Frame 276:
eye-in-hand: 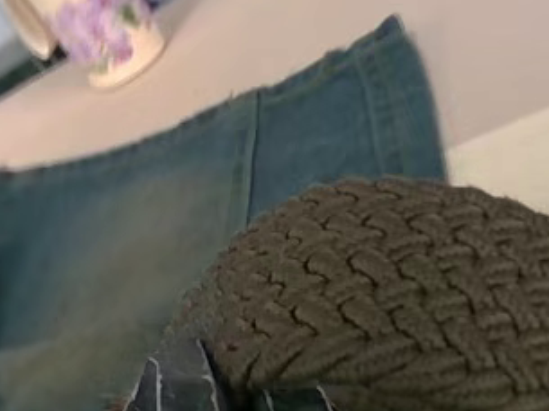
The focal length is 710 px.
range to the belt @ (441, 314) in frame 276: 8.3 cm
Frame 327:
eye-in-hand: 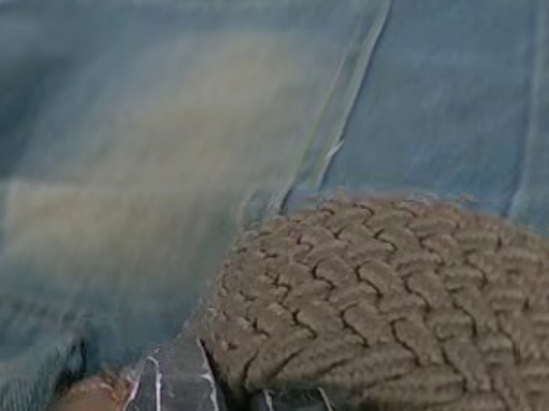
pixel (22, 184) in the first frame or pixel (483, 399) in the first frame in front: Pixel (483, 399) in the first frame
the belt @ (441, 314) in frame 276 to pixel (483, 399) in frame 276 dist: 1.0 cm
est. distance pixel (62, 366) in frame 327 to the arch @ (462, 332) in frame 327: 10.9 cm
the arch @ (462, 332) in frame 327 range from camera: 8.7 cm
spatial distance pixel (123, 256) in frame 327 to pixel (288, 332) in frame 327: 12.4 cm
